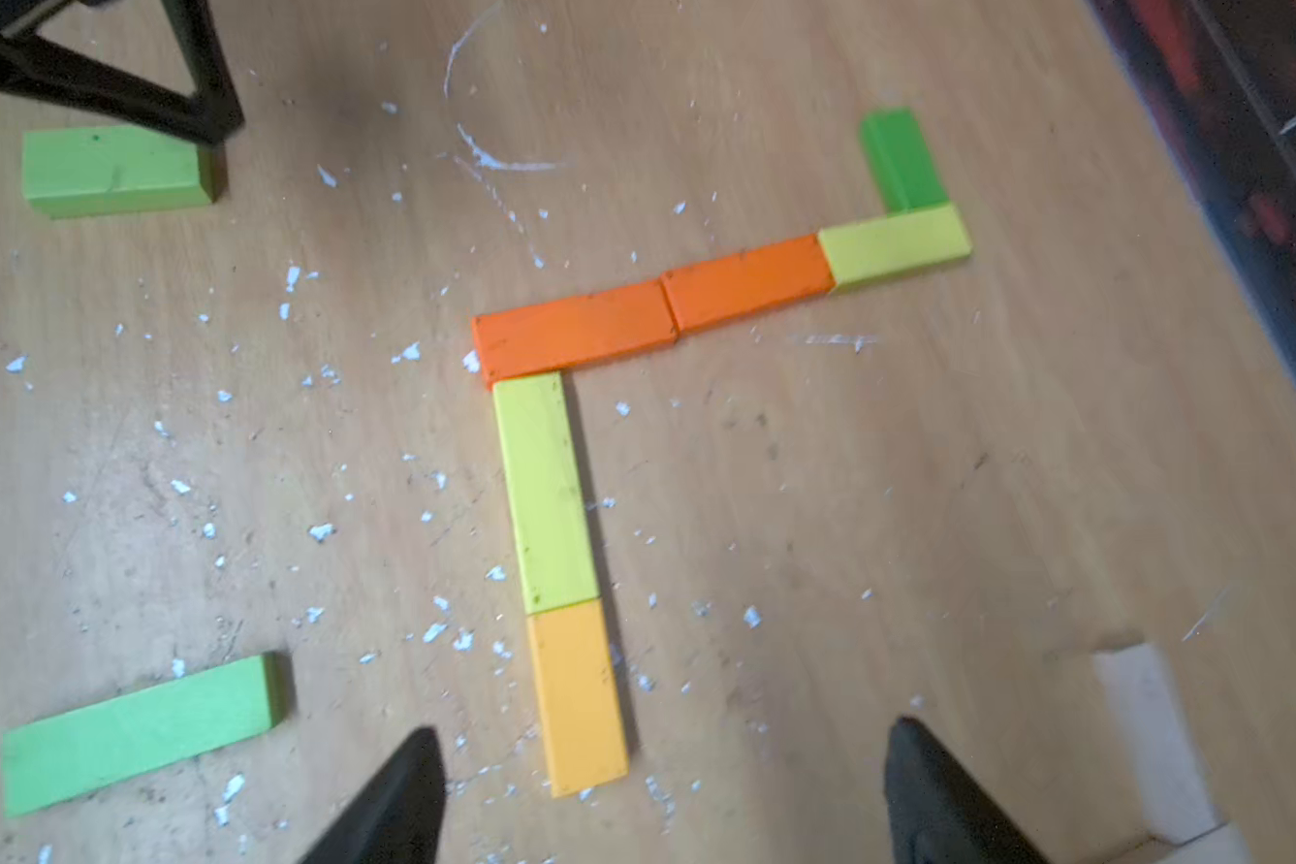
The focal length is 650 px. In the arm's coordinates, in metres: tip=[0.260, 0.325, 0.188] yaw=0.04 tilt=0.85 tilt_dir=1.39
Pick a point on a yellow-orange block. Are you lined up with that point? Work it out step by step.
Yellow-orange block: pixel (580, 697)
Going straight down, the gripper lands at: (542, 690)
Offset right in the image ≈ 0.014 m
Offset up in the image ≈ -0.003 m
Image right, in the arm's axes = (cos(yaw), sin(yaw)) = (cos(0.04), sin(0.04)) = (0.999, 0.040)
Image up, in the arm's axes = (-sin(yaw), cos(yaw)) = (-0.040, 0.999)
Move = offset right × image right + offset up × image up = 0.014 × (0.999, 0.040) + (-0.003) × (-0.040, 0.999) = (0.014, -0.002) m
New position = tip + move = (0.260, 0.325) + (0.014, -0.002) = (0.274, 0.323) m
Length of the move = √(0.014² + (-0.002)²) = 0.014 m
Lined up (within 0.02 m)? 0.014 < 0.02, so yes
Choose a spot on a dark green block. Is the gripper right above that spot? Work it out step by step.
Dark green block: pixel (900, 159)
Going straight down, the gripper lands at: (542, 690)
Offset right in the image ≈ 0.183 m
Offset up in the image ≈ 0.257 m
Image right, in the arm's axes = (cos(yaw), sin(yaw)) = (cos(0.04), sin(0.04)) = (0.999, 0.040)
Image up, in the arm's axes = (-sin(yaw), cos(yaw)) = (-0.040, 0.999)
Move = offset right × image right + offset up × image up = 0.183 × (0.999, 0.040) + 0.257 × (-0.040, 0.999) = (0.173, 0.264) m
New position = tip + move = (0.260, 0.325) + (0.173, 0.264) = (0.433, 0.589) m
Length of the move = √(0.173² + 0.264²) = 0.316 m
Lined up (within 0.02 m)? 0.316 ≥ 0.02, so no
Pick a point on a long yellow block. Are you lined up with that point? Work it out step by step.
Long yellow block: pixel (546, 490)
Going straight down, the gripper lands at: (542, 690)
Offset right in the image ≈ -0.003 m
Offset up in the image ≈ 0.070 m
Image right, in the arm's axes = (cos(yaw), sin(yaw)) = (cos(0.04), sin(0.04)) = (0.999, 0.040)
Image up, in the arm's axes = (-sin(yaw), cos(yaw)) = (-0.040, 0.999)
Move = offset right × image right + offset up × image up = -0.003 × (0.999, 0.040) + 0.070 × (-0.040, 0.999) = (-0.006, 0.070) m
New position = tip + move = (0.260, 0.325) + (-0.006, 0.070) = (0.254, 0.395) m
Length of the move = √((-0.006)² + 0.070²) = 0.070 m
Lined up (within 0.02 m)? 0.070 ≥ 0.02, so no
